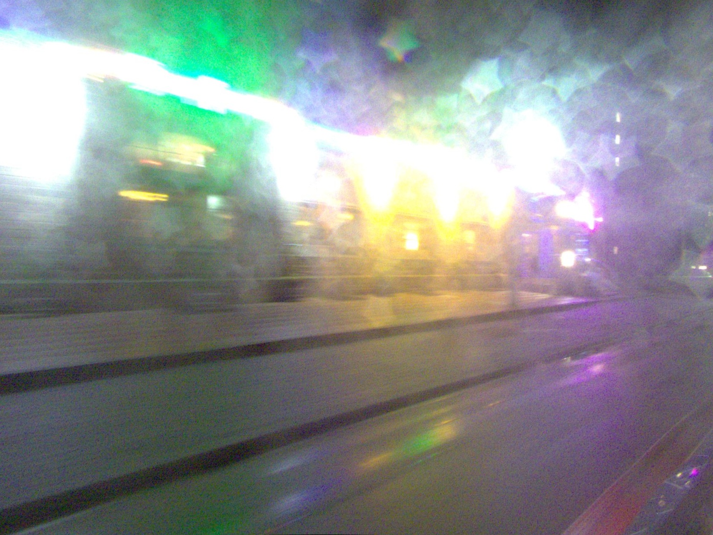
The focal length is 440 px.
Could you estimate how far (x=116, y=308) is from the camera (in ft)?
27.9

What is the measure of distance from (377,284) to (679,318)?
9329mm

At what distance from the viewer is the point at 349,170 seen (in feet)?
44.8

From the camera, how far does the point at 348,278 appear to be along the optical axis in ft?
44.4

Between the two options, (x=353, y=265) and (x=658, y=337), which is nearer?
(x=658, y=337)

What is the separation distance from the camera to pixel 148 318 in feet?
25.8

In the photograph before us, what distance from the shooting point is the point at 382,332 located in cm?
865

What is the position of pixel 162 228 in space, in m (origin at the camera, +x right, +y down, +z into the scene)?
(-4.24, -0.82, 9.40)

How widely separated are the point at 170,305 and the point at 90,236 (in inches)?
81.0

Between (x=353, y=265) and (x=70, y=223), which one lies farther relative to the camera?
(x=353, y=265)

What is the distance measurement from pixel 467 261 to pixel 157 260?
41.2ft

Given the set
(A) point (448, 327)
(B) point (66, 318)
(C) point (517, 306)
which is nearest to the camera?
(B) point (66, 318)

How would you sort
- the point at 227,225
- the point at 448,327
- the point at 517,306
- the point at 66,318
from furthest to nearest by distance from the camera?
1. the point at 517,306
2. the point at 227,225
3. the point at 448,327
4. the point at 66,318

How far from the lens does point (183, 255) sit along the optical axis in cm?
959

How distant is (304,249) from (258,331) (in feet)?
17.6

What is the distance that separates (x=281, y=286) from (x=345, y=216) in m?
3.62

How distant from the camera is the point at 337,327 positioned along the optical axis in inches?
324

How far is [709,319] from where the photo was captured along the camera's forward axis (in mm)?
14120

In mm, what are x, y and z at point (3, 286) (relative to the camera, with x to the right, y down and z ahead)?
(-6313, 331, 7475)

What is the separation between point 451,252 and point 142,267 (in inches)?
463

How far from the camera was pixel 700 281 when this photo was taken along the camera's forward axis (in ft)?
84.3

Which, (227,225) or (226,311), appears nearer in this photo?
(226,311)

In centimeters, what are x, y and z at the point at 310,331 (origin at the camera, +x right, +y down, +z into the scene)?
(-82, 109, 776)
